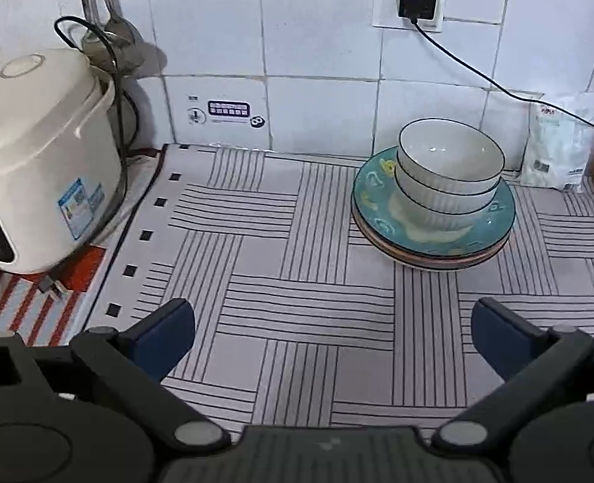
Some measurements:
Q1. the depth at the white rice cooker at 20,157?
A1. about 39.9 centimetres

Q2. Is the teal plate at 498,217 out past 20 centimetres from the camera?
A2. yes

Q3. What depth does the camera see the striped counter mat at 299,308 at?
A3. about 48.4 centimetres

Q4. I'd like the distance from the camera to the point at 446,69.
A4. about 54.3 centimetres

Q5. Checking: how far is the point at 512,208 from my camera right now?
A5. about 50.8 centimetres

